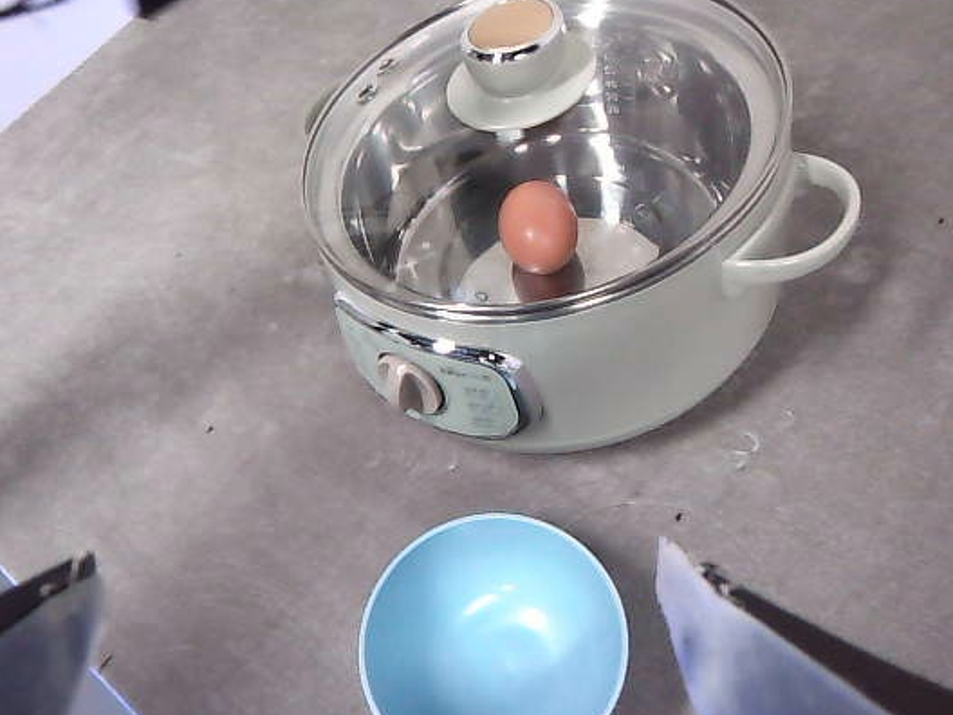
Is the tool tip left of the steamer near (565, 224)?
yes
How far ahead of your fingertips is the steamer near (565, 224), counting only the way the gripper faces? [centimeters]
about 33.3 cm
